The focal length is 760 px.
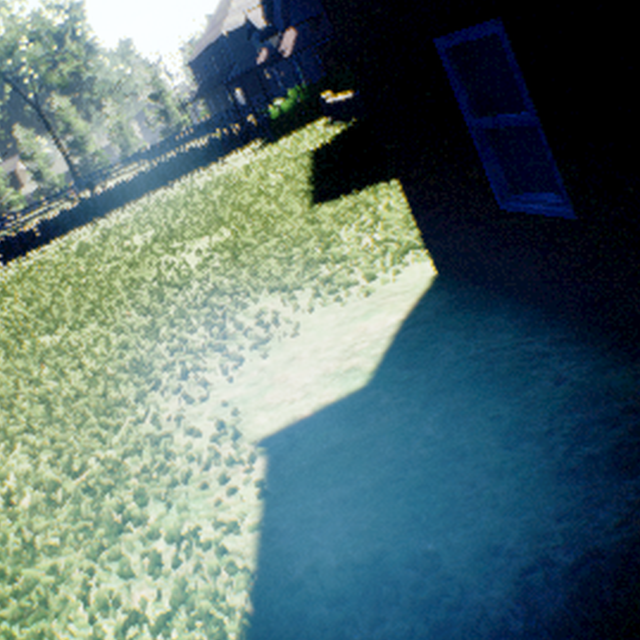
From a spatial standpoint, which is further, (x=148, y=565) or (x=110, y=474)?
(x=110, y=474)

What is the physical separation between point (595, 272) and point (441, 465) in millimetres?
2008

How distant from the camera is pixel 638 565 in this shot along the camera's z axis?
157 inches

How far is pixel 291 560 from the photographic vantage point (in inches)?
199

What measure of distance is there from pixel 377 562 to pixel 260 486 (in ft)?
5.02

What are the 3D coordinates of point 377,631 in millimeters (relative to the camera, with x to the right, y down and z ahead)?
(260, 1607, 4241)

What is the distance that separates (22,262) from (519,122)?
2749 cm

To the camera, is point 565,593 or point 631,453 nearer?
point 565,593

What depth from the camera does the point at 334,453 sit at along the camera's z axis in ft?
20.0

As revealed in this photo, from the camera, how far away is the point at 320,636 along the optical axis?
171 inches

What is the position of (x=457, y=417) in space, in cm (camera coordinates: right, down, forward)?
(96, 69, 591)

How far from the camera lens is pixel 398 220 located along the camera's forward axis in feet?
37.5

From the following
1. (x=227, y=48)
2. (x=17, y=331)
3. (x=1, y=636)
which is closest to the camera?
(x=1, y=636)

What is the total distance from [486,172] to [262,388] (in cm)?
296

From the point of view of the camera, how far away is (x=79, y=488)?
7.12 meters

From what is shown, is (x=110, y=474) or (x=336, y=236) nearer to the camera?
(x=110, y=474)

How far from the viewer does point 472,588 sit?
14.1 feet

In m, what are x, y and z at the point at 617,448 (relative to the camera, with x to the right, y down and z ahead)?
(1.68, 0.73, 4.93)

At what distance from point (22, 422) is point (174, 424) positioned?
3.13 metres

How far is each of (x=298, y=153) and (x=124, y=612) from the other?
20707mm

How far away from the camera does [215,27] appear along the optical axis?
223 feet

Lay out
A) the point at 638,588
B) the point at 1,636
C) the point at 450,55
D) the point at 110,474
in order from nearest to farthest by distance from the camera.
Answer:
1. the point at 638,588
2. the point at 1,636
3. the point at 450,55
4. the point at 110,474

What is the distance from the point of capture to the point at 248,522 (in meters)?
5.64
